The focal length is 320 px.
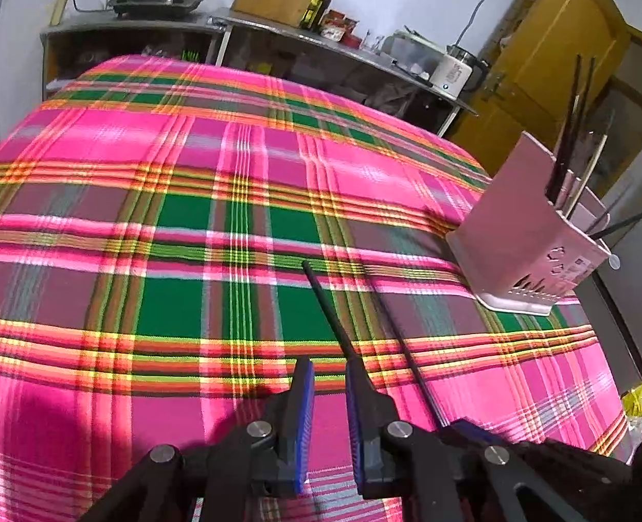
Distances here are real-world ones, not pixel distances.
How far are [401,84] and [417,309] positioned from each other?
5.053ft

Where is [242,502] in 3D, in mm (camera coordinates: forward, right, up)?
(50, -17, -49)

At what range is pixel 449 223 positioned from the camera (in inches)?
13.15

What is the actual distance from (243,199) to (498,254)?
219mm

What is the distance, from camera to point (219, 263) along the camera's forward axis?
18.4 cm

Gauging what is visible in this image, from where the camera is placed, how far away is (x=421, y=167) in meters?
0.415

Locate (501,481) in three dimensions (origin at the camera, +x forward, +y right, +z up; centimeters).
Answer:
(4.8, 4.0, -4.8)

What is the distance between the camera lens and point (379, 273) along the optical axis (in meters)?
0.230

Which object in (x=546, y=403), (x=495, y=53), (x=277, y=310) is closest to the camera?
(x=277, y=310)

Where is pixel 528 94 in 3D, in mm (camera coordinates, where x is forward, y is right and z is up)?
(1229, 1066, 906)

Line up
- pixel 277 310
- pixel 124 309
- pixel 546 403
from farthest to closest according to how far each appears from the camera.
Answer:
pixel 546 403
pixel 277 310
pixel 124 309

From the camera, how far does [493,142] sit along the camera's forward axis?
4.811 ft

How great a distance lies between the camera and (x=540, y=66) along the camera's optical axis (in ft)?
3.592

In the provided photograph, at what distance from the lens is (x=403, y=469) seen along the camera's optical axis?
6.3 centimetres

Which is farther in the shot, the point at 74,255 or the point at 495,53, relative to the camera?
the point at 495,53

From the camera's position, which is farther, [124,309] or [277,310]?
[277,310]

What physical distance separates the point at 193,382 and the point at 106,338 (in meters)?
0.051

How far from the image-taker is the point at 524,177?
0.732 ft

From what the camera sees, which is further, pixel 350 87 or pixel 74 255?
pixel 350 87

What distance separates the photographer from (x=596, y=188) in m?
2.690

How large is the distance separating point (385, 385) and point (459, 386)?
0.060 m

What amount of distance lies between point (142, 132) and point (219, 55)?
93.2 cm

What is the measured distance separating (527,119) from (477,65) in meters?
0.551
